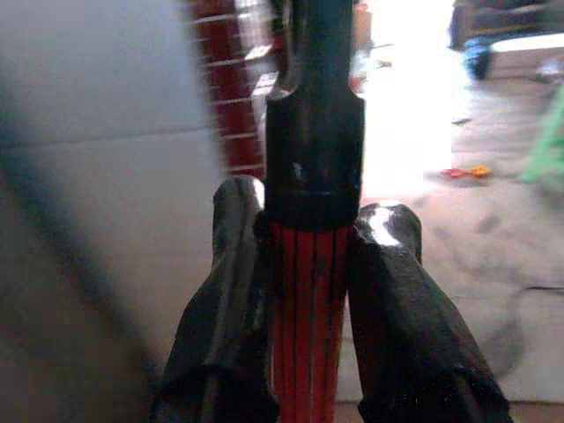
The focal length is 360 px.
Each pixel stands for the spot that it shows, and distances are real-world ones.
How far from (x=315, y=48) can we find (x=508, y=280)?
1.259 metres

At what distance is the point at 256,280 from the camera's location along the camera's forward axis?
6.7cm

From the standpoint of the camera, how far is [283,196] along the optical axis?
2.98 inches

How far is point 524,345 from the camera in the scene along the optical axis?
920 millimetres

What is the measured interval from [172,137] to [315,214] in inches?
18.86

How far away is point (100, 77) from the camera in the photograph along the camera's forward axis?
0.471 metres

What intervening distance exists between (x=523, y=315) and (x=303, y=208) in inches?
45.81

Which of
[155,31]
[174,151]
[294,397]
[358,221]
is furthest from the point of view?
[174,151]

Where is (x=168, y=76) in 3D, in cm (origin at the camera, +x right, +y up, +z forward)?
(-15.0, 17.2, 46.1)

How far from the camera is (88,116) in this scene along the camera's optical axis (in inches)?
19.88

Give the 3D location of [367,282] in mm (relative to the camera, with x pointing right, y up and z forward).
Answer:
(17, -15, 74)

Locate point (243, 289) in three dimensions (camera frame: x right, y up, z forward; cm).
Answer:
(-0.7, -1.4, 6.5)

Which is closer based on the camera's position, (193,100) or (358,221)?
(358,221)

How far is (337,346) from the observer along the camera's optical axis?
104 mm

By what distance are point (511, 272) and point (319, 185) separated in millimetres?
1274

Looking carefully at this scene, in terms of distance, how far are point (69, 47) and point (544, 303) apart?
4.070ft

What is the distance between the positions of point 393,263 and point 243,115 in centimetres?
43.8

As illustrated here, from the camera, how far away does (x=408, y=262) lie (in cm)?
7.3

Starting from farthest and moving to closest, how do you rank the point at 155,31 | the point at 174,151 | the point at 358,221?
the point at 174,151, the point at 155,31, the point at 358,221

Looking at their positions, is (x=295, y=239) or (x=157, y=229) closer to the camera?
(x=295, y=239)

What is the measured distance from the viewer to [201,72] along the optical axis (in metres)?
0.454

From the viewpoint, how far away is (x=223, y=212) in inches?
3.55

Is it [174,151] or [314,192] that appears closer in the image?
[314,192]
